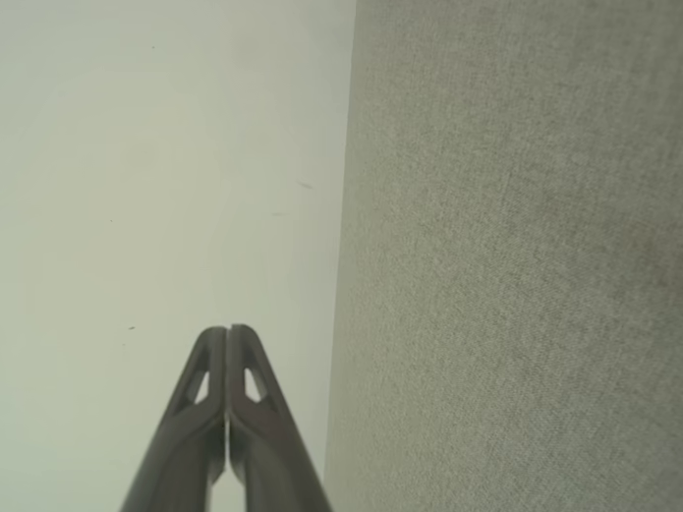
### Give the depth of the point at (x=27, y=366) relative to the camera. A rough figure will do.
roughly 0.56 meters

### Please report the distance between the lens and the point at (x=88, y=85). A rough figure will do.
roughly 0.51 meters

### From the point at (x=88, y=85), how far is the point at (x=210, y=227)? A rough figure will do.
roughly 0.21 meters

### What's the camera's distance to the point at (x=210, y=227)? A rough figure will do.
roughly 0.60 meters

### Compute the norm of the vector from the point at (x=617, y=489) to the point at (x=492, y=410). A rough figure will do.
roughly 0.06 meters

### Which one is closer up, the point at (x=606, y=71) or the point at (x=492, y=410)?
the point at (x=606, y=71)

